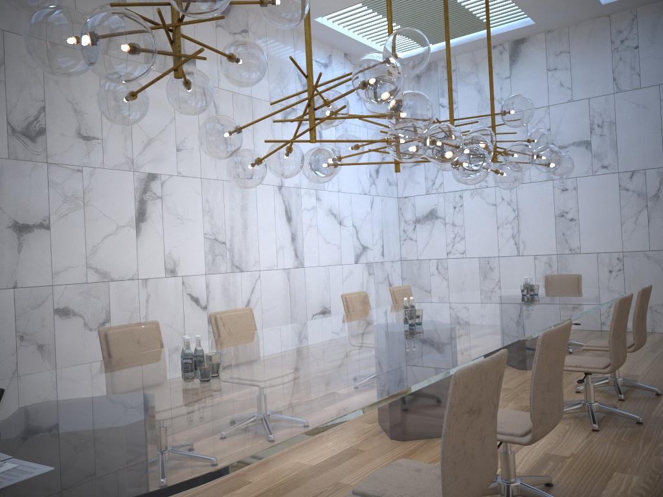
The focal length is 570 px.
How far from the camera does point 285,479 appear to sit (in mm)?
3674

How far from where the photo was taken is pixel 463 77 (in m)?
10.6

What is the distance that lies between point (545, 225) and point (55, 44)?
883cm

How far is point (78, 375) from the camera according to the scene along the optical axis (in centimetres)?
310

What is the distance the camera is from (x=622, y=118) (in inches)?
353

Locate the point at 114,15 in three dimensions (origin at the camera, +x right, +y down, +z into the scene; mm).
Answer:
(-801, -860, 2122)

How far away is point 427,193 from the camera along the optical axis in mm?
11041

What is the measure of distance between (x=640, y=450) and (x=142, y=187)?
5565 mm

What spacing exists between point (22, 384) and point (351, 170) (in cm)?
779

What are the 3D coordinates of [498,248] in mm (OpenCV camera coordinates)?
(2967, 6, 10219)

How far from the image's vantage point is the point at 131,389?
105 inches

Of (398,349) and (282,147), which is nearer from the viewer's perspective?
(398,349)

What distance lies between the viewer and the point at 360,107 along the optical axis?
1050 cm

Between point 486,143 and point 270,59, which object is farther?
point 270,59

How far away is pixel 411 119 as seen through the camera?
131 inches

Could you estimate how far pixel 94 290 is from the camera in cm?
618

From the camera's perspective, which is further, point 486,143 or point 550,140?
point 550,140

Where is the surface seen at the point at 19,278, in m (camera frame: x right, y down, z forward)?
(-3.03, 0.29, 5.58)

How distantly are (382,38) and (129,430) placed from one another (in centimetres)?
950

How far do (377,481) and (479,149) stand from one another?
8.17ft

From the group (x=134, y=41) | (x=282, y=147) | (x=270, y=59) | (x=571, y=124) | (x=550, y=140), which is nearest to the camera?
(x=134, y=41)

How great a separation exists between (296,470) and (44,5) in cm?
305

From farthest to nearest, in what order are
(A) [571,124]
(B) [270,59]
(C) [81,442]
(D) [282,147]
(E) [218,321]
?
(A) [571,124], (B) [270,59], (E) [218,321], (D) [282,147], (C) [81,442]
